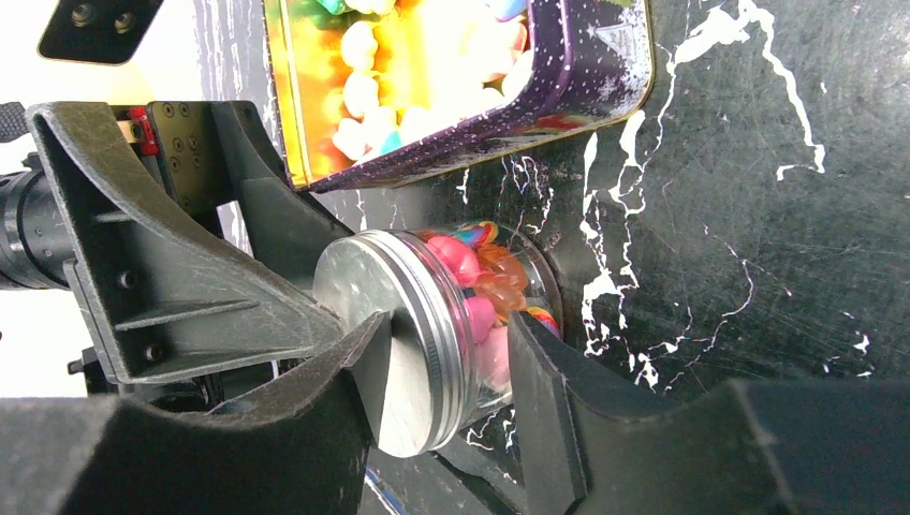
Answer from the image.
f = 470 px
For the fingers to line up with the silver lid @ (380,274), the hand should shift 0.022 m to the left.
